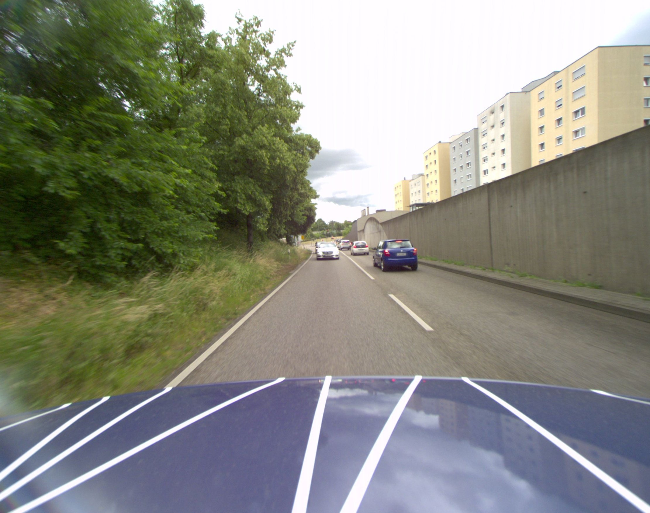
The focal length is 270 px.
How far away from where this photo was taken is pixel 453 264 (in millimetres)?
13211

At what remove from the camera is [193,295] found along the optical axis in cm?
572

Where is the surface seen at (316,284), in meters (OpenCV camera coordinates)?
(-0.30, 1.07, 10.41)

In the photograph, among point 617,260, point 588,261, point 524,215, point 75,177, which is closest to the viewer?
point 75,177

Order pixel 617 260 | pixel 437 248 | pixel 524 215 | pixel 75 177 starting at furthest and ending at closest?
pixel 437 248 → pixel 524 215 → pixel 617 260 → pixel 75 177

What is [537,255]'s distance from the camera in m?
7.72

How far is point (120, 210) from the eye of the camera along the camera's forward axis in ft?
21.0

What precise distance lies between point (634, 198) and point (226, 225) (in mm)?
20798

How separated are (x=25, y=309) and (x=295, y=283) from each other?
743 centimetres

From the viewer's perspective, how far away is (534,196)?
761 cm

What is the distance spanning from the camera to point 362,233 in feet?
169

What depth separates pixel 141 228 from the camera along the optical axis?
6.48 meters

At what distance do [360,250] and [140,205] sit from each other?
2057 centimetres

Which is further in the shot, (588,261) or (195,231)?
(195,231)

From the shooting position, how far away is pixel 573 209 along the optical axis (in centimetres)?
643

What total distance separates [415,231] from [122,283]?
1715cm

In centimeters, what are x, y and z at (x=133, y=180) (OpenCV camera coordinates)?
(-378, -151, 527)

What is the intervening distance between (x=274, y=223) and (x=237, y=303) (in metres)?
9.25

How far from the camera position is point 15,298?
4.52 meters

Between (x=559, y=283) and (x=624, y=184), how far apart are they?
2.88m

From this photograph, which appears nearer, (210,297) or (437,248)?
(210,297)

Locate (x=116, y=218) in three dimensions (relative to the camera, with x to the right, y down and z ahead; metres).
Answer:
(-5.10, -0.93, 6.58)

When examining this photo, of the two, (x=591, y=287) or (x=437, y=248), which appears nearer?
(x=591, y=287)
